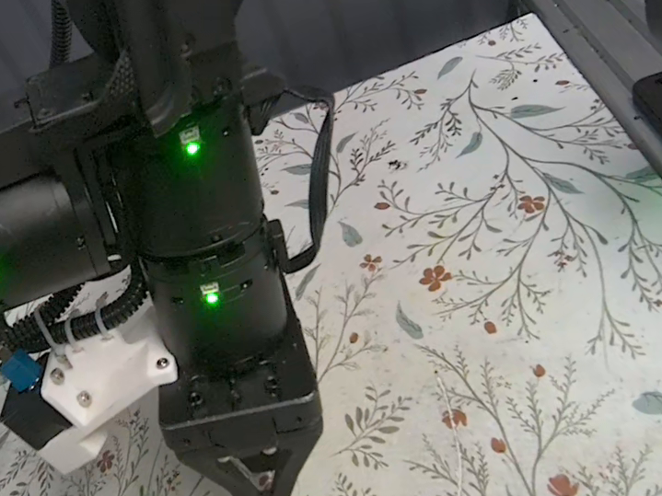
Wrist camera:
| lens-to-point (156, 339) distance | 26 centimeters. |
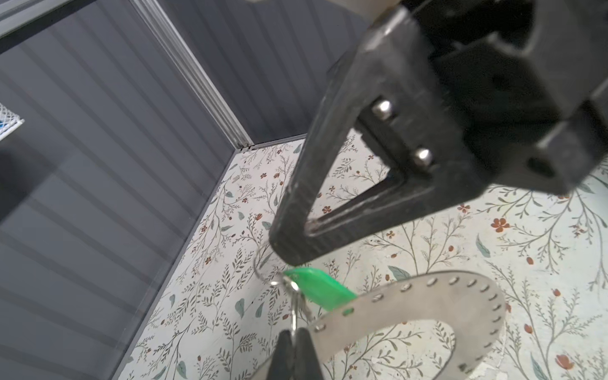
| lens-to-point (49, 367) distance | 43 centimeters. |
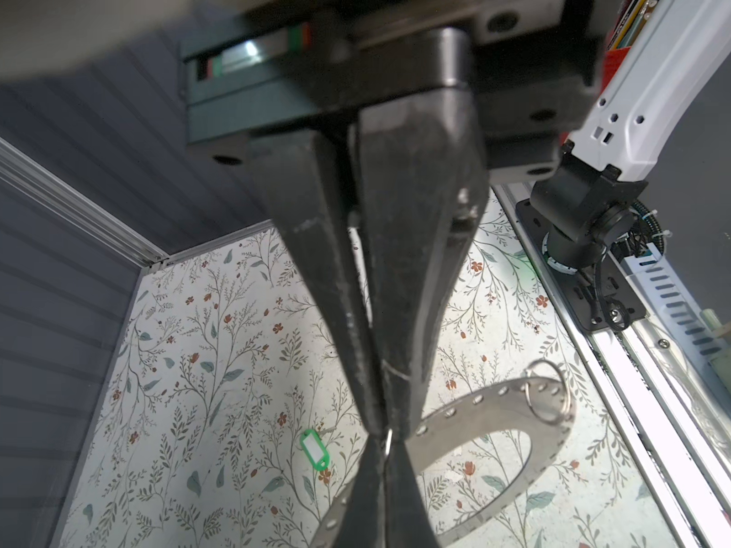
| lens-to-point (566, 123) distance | 8 centimeters. |
